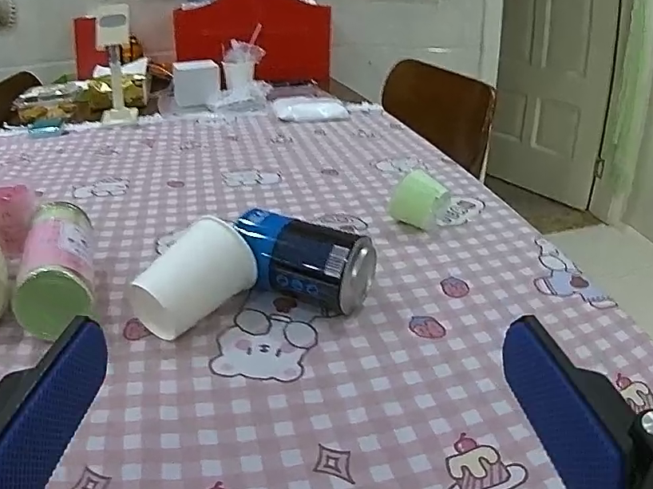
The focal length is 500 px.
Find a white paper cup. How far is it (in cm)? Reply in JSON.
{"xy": [210, 266], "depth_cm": 36.8}
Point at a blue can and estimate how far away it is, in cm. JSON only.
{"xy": [321, 266], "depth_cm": 37.1}
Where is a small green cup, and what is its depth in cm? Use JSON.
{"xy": [418, 197], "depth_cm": 50.8}
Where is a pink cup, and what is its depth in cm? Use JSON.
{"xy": [6, 207], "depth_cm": 43.3}
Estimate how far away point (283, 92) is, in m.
1.166
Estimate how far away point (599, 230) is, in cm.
205.8
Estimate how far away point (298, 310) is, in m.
0.401
